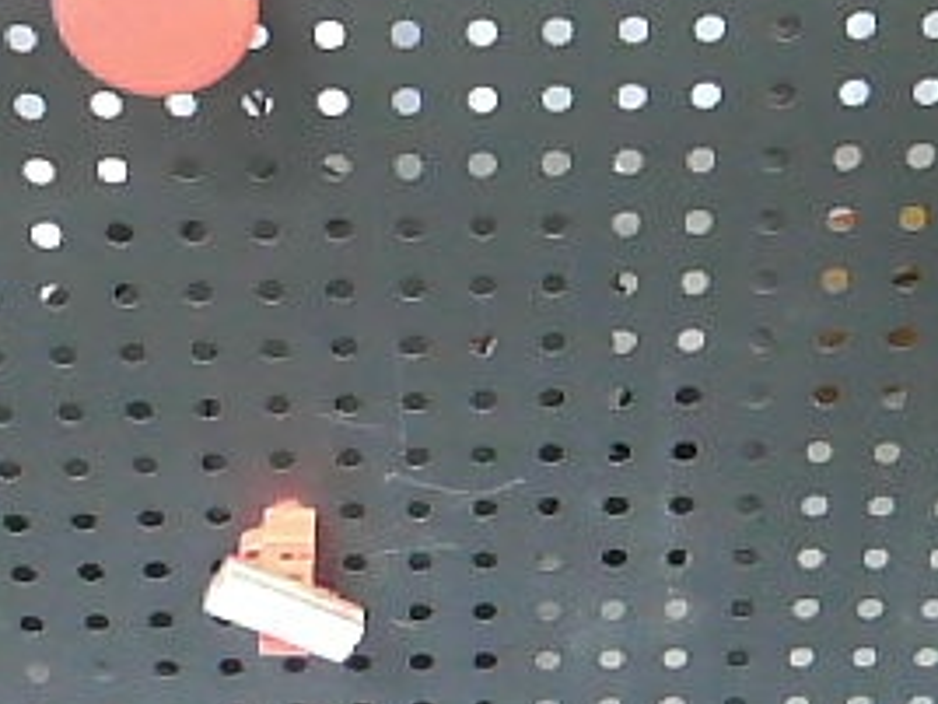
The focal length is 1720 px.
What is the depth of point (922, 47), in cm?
36.0
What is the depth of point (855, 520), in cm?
41.5
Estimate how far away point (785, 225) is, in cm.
37.9
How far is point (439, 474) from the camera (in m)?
0.408
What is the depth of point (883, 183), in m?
0.375
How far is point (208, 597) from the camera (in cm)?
42.1
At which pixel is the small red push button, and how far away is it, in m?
(152, 1), 0.326 m
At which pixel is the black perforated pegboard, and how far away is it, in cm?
(659, 110), 36.7 cm
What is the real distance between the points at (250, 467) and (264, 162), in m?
0.082
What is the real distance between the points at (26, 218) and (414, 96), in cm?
8.9
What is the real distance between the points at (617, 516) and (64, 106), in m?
0.164
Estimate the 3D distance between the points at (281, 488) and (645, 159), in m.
0.121
